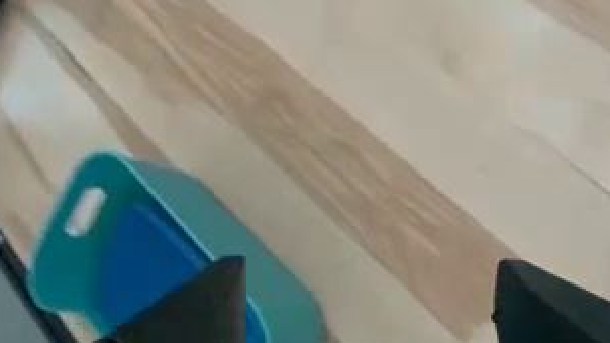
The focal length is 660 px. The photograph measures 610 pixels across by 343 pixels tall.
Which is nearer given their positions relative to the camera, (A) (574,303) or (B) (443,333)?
(A) (574,303)

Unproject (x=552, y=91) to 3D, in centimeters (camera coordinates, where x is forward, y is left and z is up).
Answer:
(27.3, -10.3, 3.3)

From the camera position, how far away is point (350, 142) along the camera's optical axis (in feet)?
1.06

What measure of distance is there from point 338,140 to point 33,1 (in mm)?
276

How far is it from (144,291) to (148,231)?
35 mm

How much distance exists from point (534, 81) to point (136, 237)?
0.738 ft

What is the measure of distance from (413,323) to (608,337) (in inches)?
9.24

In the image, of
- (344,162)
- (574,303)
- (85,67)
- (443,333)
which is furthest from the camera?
(85,67)

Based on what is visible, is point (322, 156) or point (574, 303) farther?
point (322, 156)

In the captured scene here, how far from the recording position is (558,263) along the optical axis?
269mm

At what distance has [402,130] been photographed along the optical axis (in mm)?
309

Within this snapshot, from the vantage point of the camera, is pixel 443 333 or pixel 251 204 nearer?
pixel 443 333

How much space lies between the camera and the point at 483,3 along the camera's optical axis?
0.952 feet

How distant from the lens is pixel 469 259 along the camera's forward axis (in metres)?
0.29

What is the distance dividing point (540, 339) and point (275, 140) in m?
0.27

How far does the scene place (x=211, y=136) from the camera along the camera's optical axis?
0.37 meters

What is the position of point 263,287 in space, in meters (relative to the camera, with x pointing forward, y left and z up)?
(0.305, 0.019, -0.054)

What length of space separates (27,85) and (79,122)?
66mm

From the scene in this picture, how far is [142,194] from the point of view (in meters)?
0.36

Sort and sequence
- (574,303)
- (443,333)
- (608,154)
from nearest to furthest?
1. (574,303)
2. (608,154)
3. (443,333)

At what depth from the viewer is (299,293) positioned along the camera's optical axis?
327mm

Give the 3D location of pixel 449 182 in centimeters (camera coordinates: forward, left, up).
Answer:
(29.6, -6.5, -0.5)

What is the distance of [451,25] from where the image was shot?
0.976ft
